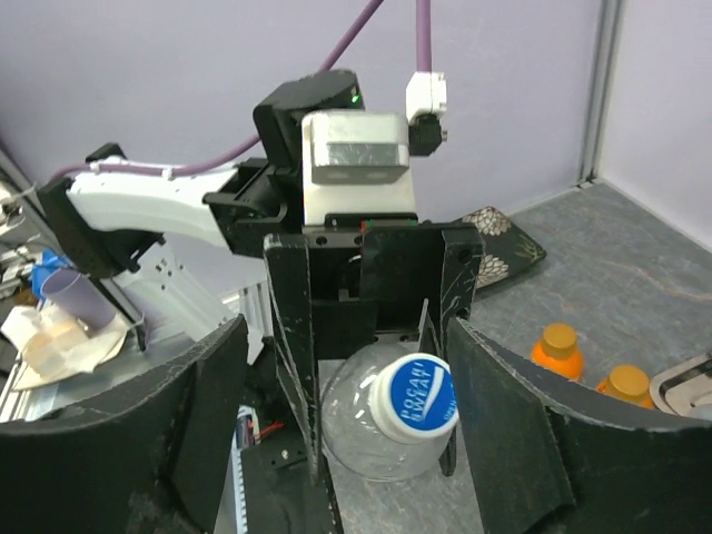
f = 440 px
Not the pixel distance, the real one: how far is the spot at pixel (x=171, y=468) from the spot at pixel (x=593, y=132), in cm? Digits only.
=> 102.1
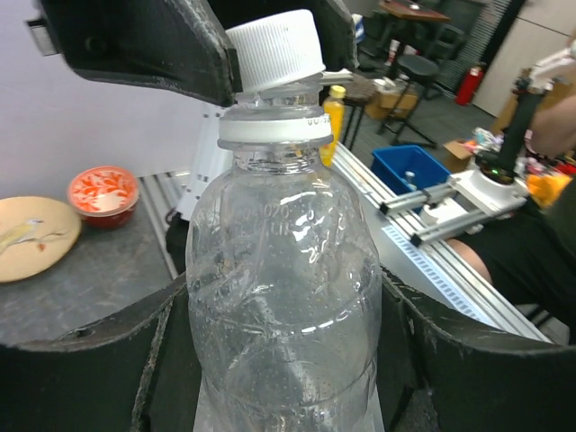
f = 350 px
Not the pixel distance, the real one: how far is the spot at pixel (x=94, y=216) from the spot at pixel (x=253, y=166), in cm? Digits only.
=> 62.2
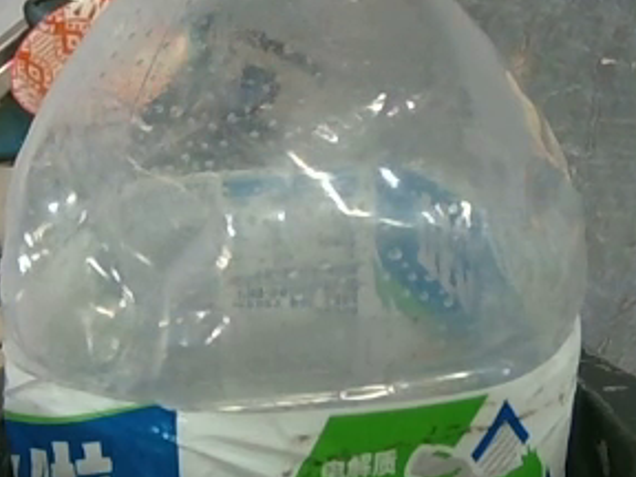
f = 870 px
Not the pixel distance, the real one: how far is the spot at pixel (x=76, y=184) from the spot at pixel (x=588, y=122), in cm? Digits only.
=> 50.4
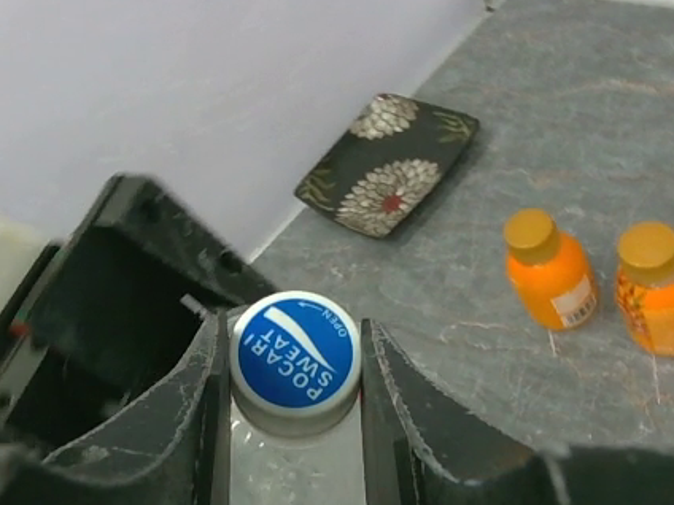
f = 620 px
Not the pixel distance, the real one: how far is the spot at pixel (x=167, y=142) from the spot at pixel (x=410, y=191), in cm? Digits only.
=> 30.5
